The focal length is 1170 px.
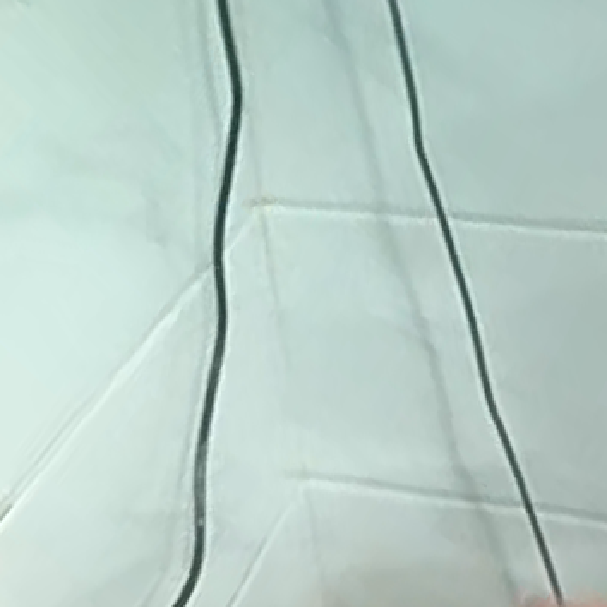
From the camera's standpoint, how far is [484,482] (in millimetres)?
1042

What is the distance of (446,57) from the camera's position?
3.267ft

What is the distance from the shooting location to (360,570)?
3.761 feet

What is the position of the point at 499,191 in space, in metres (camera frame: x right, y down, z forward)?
(0.181, -0.104, 1.067)

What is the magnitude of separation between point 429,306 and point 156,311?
0.236 metres

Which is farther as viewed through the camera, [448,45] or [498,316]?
[448,45]

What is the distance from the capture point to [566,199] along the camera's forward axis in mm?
1042

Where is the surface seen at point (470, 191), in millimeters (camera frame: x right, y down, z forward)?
(154, -103, 1066)

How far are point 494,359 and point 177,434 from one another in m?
0.254

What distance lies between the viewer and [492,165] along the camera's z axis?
3.462 feet

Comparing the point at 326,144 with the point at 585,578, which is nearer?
the point at 326,144

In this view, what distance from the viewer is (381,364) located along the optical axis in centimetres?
100.8

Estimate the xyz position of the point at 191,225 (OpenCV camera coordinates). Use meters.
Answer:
(-0.080, -0.056, 0.839)

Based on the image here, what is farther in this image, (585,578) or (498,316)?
(585,578)

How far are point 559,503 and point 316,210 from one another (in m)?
0.321

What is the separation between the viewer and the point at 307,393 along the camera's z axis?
1055 mm

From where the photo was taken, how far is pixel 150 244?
2.679 ft

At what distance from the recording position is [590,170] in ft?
3.313

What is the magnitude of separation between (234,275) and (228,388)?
4.92 inches

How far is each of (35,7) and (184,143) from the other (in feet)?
0.479

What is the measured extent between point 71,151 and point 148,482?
9.77 inches
